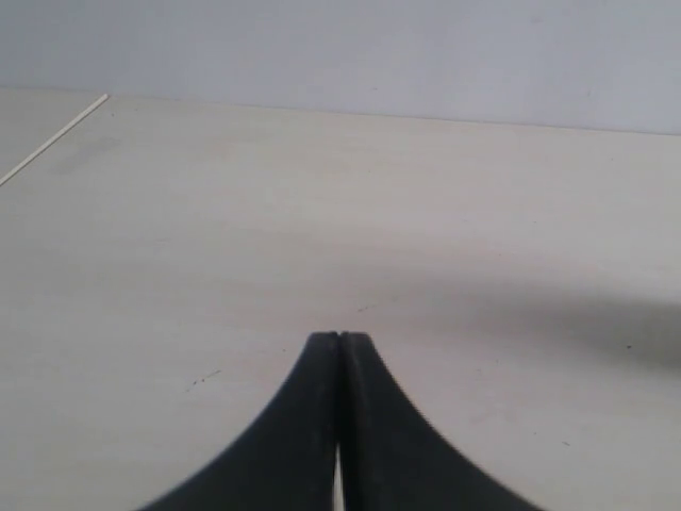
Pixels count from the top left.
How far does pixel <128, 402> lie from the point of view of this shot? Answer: 31.8 cm
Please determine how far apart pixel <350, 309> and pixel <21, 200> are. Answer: 33.2 cm
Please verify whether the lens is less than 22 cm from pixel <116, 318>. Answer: Nope
